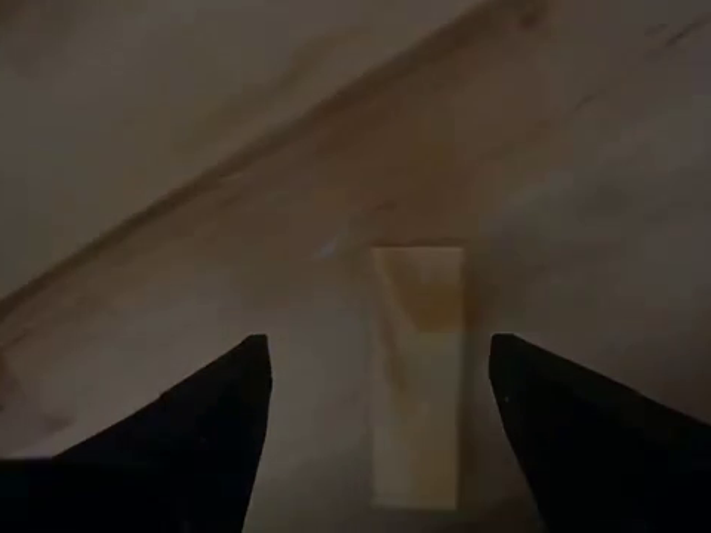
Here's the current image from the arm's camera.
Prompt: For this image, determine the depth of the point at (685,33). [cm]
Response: About 12.2 cm from the camera.

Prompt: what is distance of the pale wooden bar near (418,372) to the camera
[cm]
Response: 14.6 cm, roughly.

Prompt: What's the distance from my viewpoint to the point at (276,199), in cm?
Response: The point at (276,199) sits about 13.7 cm away.

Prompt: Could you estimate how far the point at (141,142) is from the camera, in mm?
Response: I'd say 136 mm.

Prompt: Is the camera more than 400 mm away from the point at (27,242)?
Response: Nope

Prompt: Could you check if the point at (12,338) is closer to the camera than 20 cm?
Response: Yep

